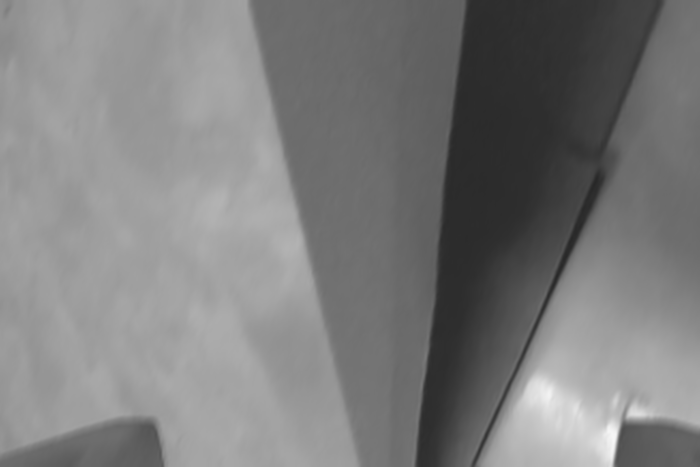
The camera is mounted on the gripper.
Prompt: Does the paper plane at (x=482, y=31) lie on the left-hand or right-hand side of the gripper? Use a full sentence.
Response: With respect to the fingers, the paper plane at (x=482, y=31) is located on the right.

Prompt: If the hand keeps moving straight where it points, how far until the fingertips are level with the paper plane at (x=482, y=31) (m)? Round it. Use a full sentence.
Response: The remaining forward travel before the fingers are even with the paper plane at (x=482, y=31) is 0.06 m.

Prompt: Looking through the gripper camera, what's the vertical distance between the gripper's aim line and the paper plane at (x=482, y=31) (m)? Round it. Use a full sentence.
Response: In the end effector frame, the vertical misalignment between the approach axis and the paper plane at (x=482, y=31) is 0.03 m up.

